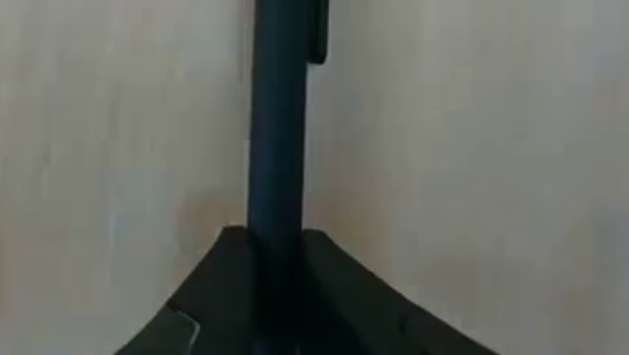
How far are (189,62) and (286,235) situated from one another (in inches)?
1.79

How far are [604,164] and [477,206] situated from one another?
1.24 inches

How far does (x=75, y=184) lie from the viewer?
118mm

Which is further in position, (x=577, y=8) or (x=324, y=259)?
(x=577, y=8)

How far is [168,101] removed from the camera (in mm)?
122

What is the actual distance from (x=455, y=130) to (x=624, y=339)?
61 mm

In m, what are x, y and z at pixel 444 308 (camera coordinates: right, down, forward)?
(0.027, 0.028, 0.135)

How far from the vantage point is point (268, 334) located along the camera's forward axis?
9.7 centimetres

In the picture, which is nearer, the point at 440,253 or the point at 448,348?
the point at 448,348

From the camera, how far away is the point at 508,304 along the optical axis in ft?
0.456

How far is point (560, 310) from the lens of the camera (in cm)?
14.2

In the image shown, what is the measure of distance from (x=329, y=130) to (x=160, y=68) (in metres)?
0.038

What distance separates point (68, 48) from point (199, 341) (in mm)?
80

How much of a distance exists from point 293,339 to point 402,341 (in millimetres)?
30

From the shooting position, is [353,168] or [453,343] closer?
[453,343]

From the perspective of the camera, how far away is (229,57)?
0.125m

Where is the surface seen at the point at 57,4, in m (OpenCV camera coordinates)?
(-0.054, -0.037, 0.116)

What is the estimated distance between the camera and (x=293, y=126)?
10.6 cm

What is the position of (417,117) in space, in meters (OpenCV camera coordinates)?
(0.022, -0.013, 0.133)

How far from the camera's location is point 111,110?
0.119 meters

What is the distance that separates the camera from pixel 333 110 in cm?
12.8
